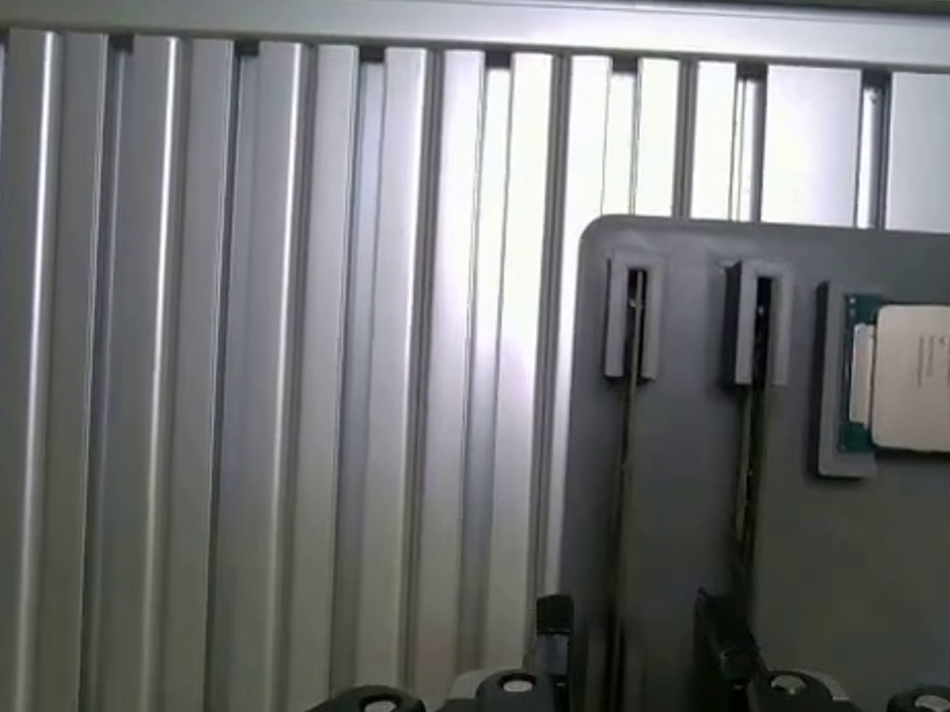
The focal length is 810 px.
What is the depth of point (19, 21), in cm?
25.6
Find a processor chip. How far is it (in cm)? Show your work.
Pixel: (936, 354)
Edges: (933, 452), (939, 308)
Apparent size = √((939 − 933)² + (452 − 308)²) = 144 px
Physical size ≈ 4.2 cm
Distance = focal length × physical size ÷ apparent size = 810 × 4.2 ÷ 144 = 23.6 cm
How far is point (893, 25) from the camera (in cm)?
25.5
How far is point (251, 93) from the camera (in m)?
0.260
